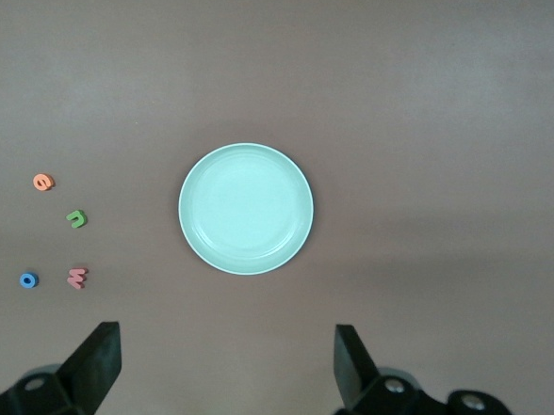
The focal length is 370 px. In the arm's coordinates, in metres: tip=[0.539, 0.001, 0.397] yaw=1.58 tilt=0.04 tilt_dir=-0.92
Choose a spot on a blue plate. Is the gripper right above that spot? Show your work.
Blue plate: at (245, 198)
Where the gripper would land: (254, 202)
Error right in the picture ≈ -0.013 m
Error up in the picture ≈ 0.007 m
Picture right, in the arm's axes = (cos(yaw), sin(yaw)) = (cos(1.58), sin(1.58)) = (-0.009, 1.000)
Picture up, in the arm's axes = (-sin(yaw), cos(yaw)) = (-1.000, -0.009)
Move = error right × picture right + error up × picture up = -0.013 × (-0.009, 1.000) + 0.007 × (-1.000, -0.009) = (-0.007, -0.013) m
Target = tip + move = (0.539, 0.001) + (-0.007, -0.013) = (0.532, -0.012) m
Distance to move = √((-0.007)² + (-0.013)²) = 0.015 m
Lined up (within 0.02 m)? 0.015 < 0.02, so yes
